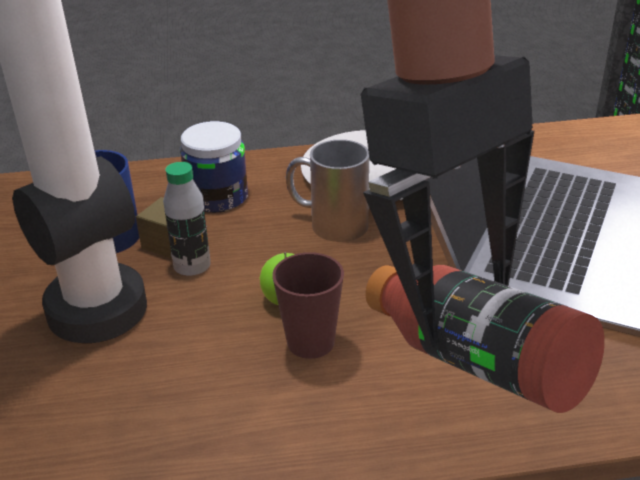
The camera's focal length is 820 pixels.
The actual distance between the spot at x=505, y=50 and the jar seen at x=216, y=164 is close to 275.5 cm.
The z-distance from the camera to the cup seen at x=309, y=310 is 83.1 cm.
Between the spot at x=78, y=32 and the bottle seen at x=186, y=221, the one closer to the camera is the bottle seen at x=186, y=221.
